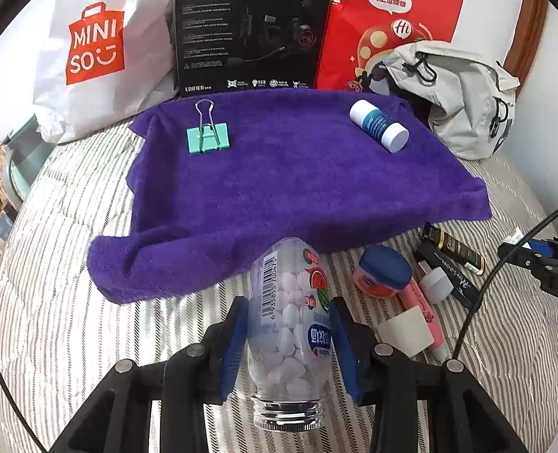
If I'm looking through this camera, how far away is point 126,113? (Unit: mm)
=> ~271mm
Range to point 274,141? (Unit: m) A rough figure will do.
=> ~0.26m
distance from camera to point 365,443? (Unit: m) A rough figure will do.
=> ~0.10m
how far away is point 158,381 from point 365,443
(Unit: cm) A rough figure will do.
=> ~13cm
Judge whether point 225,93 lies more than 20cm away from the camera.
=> Yes
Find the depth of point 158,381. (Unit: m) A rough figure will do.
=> ~0.06m
